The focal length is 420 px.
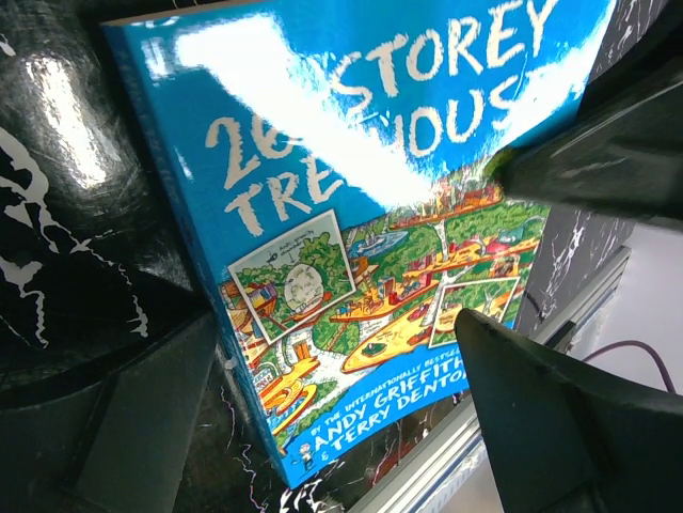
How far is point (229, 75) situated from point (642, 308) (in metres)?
0.802

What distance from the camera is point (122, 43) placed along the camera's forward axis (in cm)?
8.1

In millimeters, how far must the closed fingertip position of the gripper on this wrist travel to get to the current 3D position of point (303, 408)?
43

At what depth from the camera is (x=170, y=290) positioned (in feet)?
0.450

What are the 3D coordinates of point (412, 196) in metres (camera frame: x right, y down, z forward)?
(0.022, -0.021, 0.133)

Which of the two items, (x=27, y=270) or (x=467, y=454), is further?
(x=467, y=454)

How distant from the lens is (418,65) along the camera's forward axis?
11.0 cm

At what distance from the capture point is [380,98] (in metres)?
0.110

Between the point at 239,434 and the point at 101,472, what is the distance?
0.119 metres

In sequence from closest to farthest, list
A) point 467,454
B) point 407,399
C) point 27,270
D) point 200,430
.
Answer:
point 27,270 < point 200,430 < point 407,399 < point 467,454

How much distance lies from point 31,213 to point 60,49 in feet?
0.130

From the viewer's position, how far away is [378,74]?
0.106 metres

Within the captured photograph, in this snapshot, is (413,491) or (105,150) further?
(413,491)

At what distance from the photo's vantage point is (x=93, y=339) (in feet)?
0.413

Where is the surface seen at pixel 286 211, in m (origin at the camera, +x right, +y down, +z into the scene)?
(-0.015, -0.013, 0.113)

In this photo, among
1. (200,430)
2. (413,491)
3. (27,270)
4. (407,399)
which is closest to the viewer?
(27,270)

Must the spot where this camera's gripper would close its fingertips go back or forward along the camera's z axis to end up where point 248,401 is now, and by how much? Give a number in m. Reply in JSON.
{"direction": "forward", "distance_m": 0.028}

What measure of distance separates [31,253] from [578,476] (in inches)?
5.25

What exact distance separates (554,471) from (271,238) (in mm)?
85

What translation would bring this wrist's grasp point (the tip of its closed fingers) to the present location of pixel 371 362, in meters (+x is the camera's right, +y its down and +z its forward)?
(0.014, 0.022, 0.021)

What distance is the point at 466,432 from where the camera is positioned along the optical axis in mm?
427

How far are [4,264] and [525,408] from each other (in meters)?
0.131

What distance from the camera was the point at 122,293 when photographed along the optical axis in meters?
0.127

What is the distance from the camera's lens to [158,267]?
0.431ft

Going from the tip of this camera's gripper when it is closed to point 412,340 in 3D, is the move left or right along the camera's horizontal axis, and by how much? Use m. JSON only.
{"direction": "right", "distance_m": 0.031}

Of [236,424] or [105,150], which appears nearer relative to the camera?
[105,150]

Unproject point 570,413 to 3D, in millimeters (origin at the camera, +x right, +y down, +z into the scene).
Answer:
(42, 28, 76)
